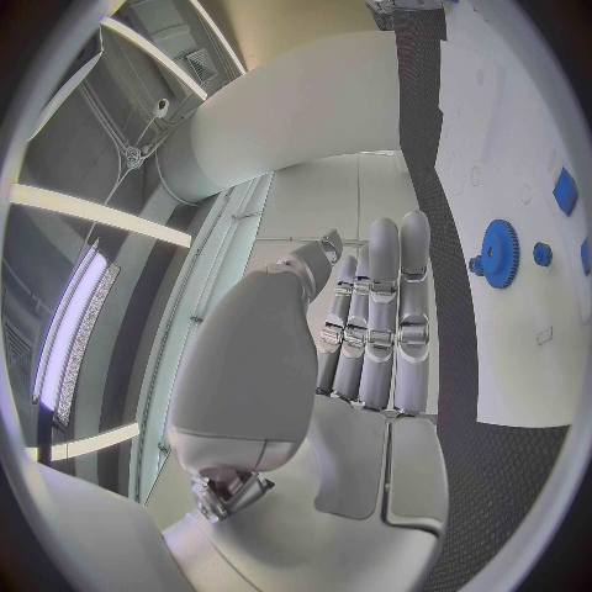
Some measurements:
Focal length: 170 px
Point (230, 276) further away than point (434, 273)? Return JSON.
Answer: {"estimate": true}
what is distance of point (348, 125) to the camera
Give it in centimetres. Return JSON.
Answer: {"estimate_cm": 90.3}
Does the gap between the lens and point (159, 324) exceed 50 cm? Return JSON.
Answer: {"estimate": true}
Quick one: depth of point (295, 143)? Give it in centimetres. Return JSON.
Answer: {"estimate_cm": 111.6}
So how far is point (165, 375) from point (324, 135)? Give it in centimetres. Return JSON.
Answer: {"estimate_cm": 207.3}
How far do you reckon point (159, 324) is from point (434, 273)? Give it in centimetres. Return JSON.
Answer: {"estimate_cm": 177.6}
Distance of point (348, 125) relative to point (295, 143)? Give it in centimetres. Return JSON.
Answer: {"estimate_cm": 42.6}
